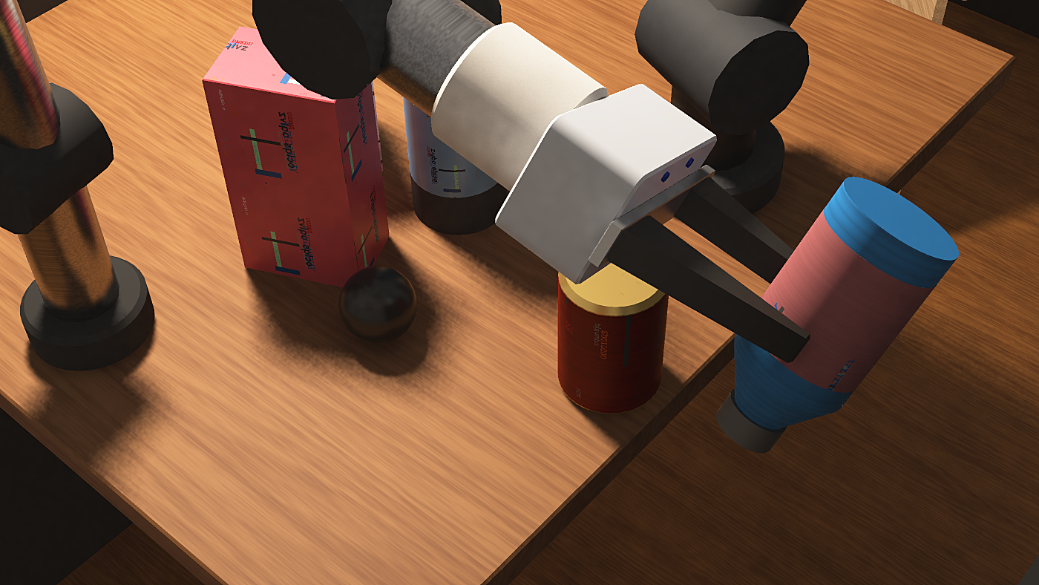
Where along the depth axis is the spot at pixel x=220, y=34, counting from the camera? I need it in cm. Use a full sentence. The depth of the spot at pixel x=220, y=34 is 129.2 cm.
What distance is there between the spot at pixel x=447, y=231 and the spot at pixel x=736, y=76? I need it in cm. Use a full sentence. distance from the spot at pixel x=447, y=231 to the spot at pixel x=736, y=76 is roughly 25.8 cm
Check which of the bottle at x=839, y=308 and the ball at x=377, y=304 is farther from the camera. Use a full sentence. Given the bottle at x=839, y=308 and the ball at x=377, y=304, the farther one from the lens is the ball.
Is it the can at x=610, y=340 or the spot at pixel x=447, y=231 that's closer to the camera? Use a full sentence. Looking at the can at x=610, y=340 and the spot at pixel x=447, y=231, the camera sits closer to the can at x=610, y=340.
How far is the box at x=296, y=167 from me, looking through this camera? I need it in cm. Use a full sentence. Relative to the camera, the box at x=296, y=167 sits at a depth of 98.8 cm.
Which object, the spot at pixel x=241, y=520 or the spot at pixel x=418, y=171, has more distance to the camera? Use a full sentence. Ranking the spot at pixel x=241, y=520 and the spot at pixel x=418, y=171 by depth, the farther comes out as the spot at pixel x=418, y=171.
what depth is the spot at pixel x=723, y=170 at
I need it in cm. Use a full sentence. The picture puts the spot at pixel x=723, y=170 at a depth of 110.2 cm.
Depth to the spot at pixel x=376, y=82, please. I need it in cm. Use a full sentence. The spot at pixel x=376, y=82 is at a depth of 124.0 cm.
